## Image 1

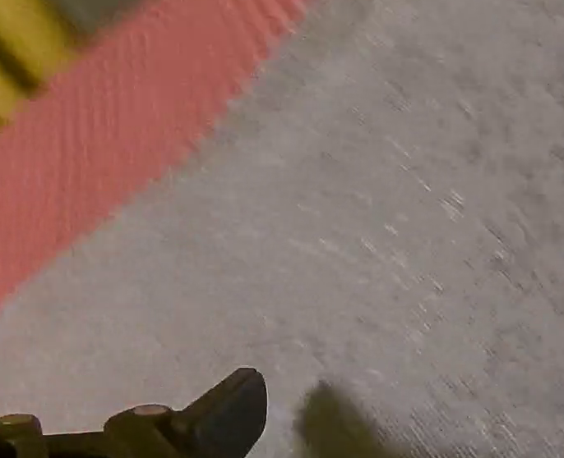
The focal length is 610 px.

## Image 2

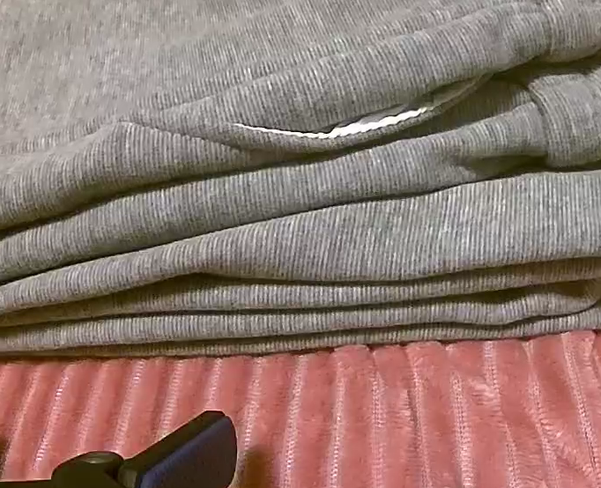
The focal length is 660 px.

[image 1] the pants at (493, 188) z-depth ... 15.9 cm
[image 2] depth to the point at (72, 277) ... 19.0 cm
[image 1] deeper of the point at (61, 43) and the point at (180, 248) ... The point at (61, 43)
